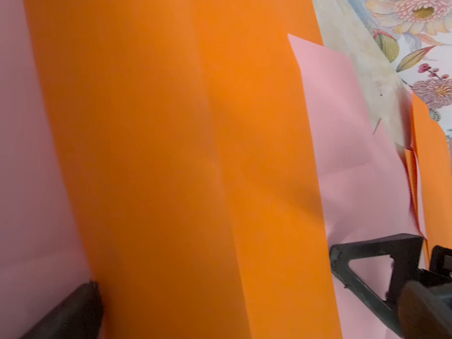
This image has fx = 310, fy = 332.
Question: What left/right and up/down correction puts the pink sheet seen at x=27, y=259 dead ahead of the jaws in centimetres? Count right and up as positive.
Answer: [-7, 2]

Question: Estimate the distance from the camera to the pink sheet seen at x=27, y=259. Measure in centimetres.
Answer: 9

